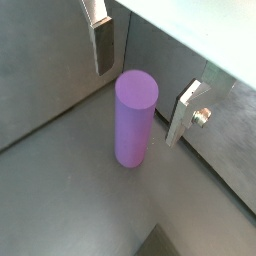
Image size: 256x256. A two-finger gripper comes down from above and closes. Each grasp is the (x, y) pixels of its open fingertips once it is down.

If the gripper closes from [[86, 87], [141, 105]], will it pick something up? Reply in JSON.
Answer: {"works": false, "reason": "finger_hits_object"}

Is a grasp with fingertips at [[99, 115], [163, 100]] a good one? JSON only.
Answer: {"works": true}

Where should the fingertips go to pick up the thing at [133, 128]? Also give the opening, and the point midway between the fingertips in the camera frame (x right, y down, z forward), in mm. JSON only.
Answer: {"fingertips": [[106, 106], [161, 117]], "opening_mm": 72, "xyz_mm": [12, -16, 202]}

